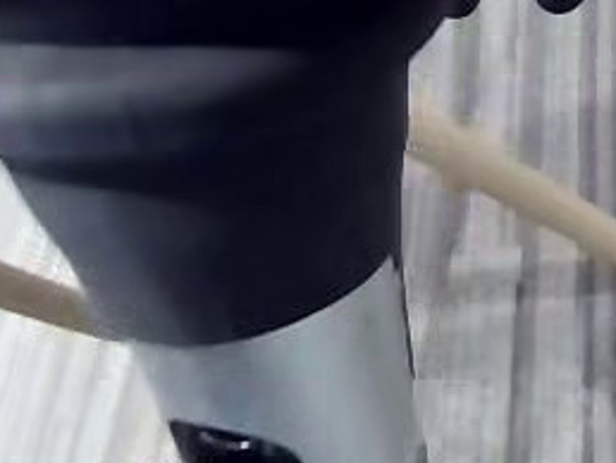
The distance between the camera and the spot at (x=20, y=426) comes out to 118 cm.
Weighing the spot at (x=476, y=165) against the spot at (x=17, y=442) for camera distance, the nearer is the spot at (x=476, y=165).
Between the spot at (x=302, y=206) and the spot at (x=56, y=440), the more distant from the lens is the spot at (x=56, y=440).
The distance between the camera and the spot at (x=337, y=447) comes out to 7 cm.
